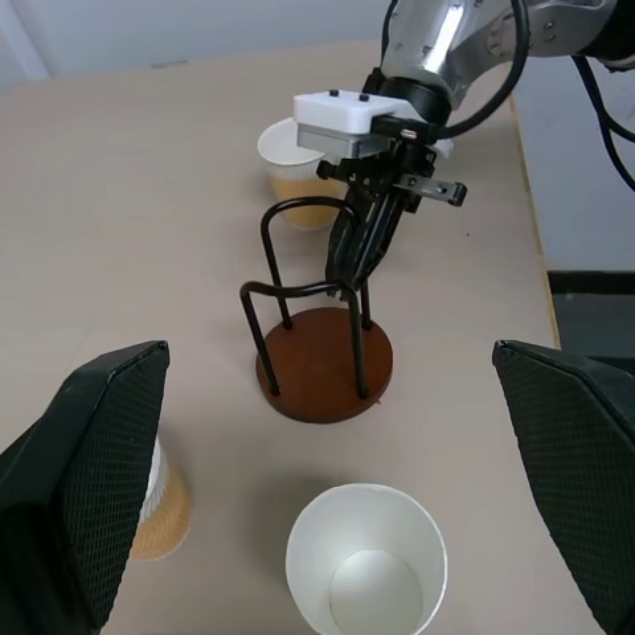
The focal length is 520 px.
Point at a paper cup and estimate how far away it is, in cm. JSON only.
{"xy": [368, 565], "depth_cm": 30.0}
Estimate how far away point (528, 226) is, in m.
0.45
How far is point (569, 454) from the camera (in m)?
0.08
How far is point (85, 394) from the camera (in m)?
0.07
